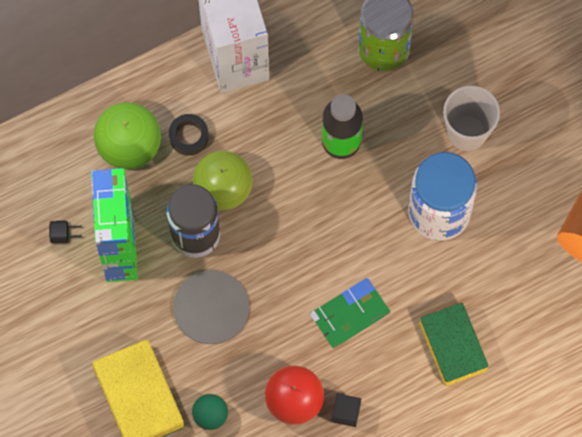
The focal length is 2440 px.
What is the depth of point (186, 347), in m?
3.008
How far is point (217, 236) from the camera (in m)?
3.016
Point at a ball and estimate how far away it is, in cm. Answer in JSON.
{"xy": [210, 411], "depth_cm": 294.0}
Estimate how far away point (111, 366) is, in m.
2.970
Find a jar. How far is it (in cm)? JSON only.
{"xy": [442, 196], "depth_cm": 292.8}
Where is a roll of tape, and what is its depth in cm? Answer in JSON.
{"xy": [182, 123], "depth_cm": 307.8}
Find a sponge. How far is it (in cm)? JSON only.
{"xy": [137, 392], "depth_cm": 296.1}
